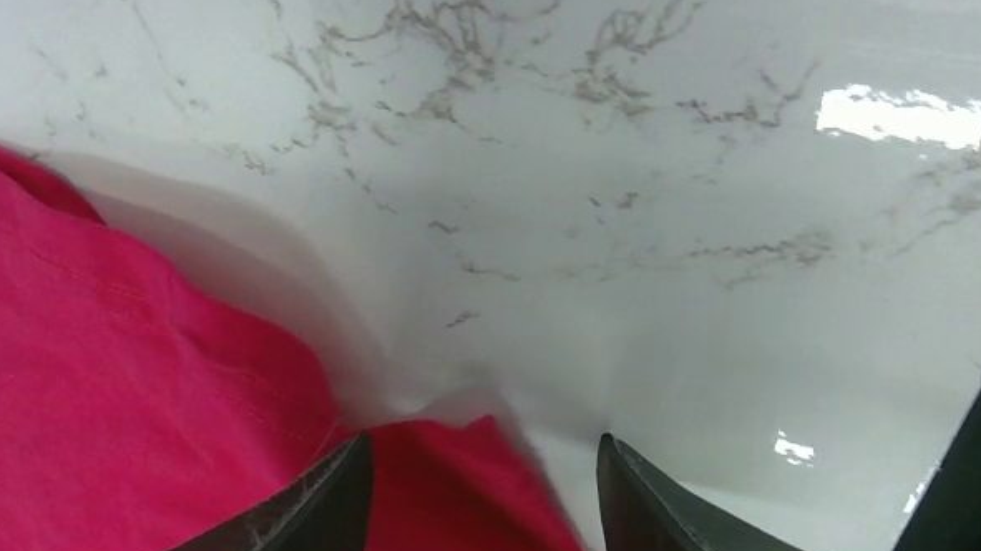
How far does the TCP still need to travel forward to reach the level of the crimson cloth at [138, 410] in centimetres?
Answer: 3.2 cm
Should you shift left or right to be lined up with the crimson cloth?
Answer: left
